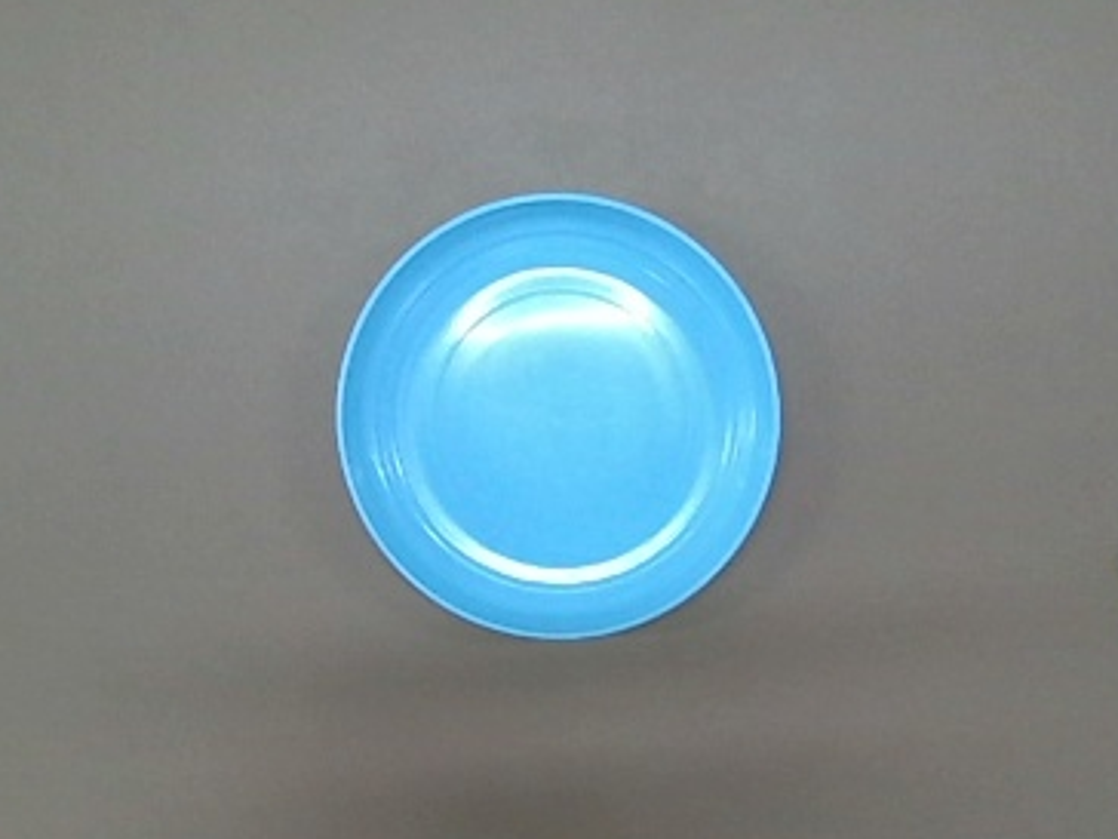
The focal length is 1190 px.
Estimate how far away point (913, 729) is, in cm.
57.5
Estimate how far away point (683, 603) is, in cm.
56.7
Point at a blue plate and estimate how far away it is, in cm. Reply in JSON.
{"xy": [557, 413], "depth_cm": 54.7}
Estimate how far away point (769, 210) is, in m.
0.539
